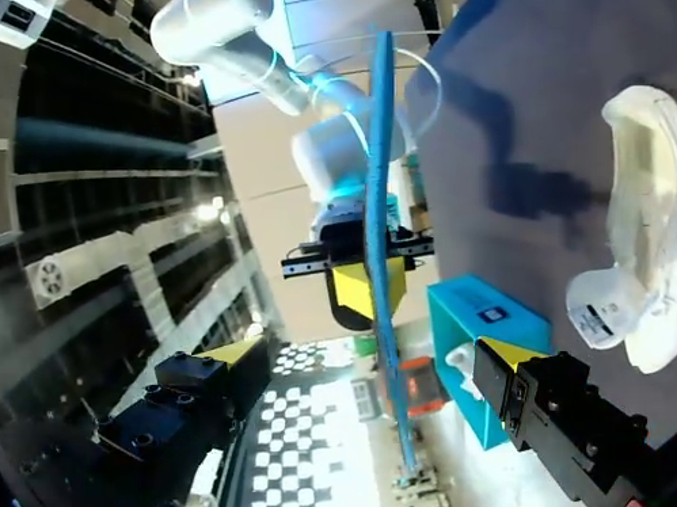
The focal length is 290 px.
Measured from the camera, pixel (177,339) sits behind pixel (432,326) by 4.64m.
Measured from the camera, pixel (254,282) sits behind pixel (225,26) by 8.09m.
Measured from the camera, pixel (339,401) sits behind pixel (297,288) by 4.00m.
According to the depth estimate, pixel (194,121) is 6.68m from the camera.
